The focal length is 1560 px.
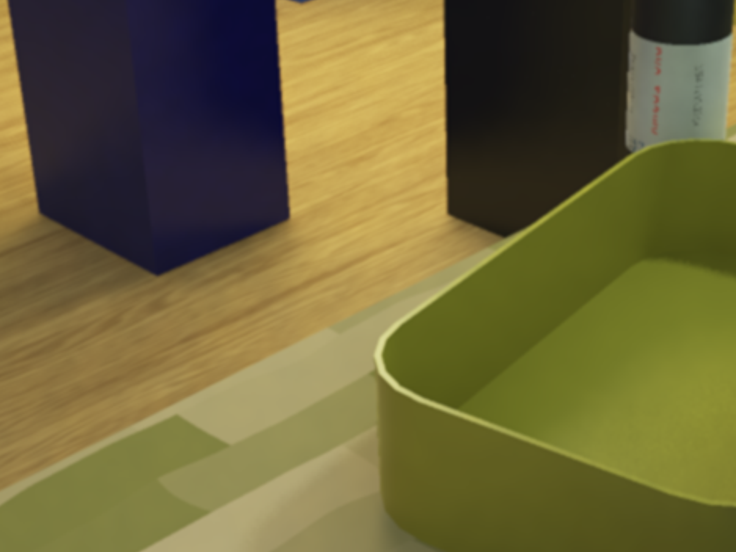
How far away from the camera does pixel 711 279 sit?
2.889 feet

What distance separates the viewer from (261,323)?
209.1 cm

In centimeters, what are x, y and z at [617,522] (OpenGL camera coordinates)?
(9.8, -9.7, -61.2)

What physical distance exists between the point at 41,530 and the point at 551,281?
29.2 cm

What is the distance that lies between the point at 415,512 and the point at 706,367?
200 millimetres

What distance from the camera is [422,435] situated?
2.163 ft

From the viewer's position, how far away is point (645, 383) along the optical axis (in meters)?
0.79

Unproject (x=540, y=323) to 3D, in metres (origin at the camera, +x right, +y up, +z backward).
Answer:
(0.091, -0.025, -0.823)

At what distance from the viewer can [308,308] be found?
2.12 meters

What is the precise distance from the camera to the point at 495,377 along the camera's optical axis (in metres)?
0.80

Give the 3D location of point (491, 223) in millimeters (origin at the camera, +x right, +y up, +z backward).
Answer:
(183, 77, -2289)

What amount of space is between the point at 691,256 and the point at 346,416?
0.25 m

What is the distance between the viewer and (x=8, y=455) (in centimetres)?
184.1

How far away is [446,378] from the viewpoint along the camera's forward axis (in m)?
0.76

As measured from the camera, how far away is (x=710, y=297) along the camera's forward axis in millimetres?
863
